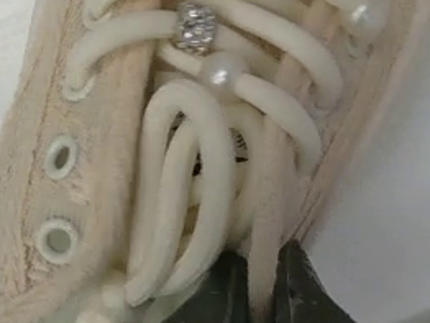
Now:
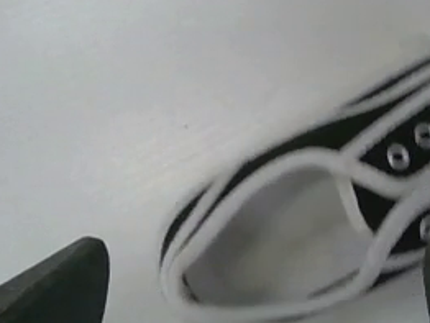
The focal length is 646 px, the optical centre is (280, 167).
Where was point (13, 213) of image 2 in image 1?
out of view
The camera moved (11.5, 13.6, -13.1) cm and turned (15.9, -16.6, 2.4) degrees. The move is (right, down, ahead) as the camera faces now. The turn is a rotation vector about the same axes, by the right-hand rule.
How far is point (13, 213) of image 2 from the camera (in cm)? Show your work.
Same point in image 1: out of view, so can't triangulate
Depth: about 33.4 cm
